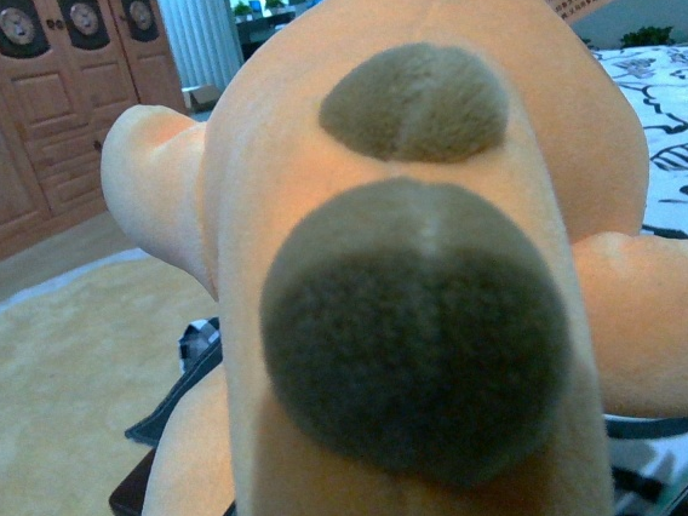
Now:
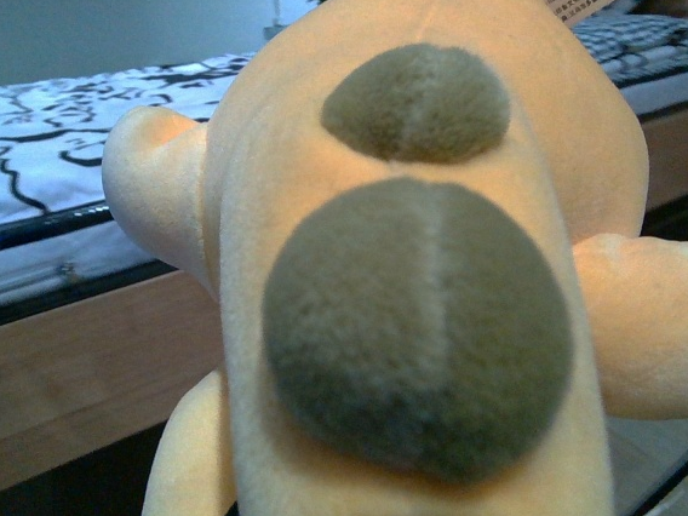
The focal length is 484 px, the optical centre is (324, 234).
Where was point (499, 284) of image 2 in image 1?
moved
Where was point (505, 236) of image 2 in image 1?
moved
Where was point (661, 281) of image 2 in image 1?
moved
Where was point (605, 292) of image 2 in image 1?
moved
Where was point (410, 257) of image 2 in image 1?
moved
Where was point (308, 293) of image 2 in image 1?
moved
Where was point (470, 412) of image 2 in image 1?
moved
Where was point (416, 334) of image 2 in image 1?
moved
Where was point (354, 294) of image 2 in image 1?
moved
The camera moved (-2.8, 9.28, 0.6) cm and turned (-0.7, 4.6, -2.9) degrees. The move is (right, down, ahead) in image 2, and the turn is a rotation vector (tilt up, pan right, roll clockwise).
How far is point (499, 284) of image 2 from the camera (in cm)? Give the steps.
Match in image 1: it moved, so can't triangulate
Depth: about 8.0 cm
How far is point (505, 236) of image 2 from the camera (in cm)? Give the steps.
Match in image 1: it moved, so can't triangulate
Depth: about 8.6 cm
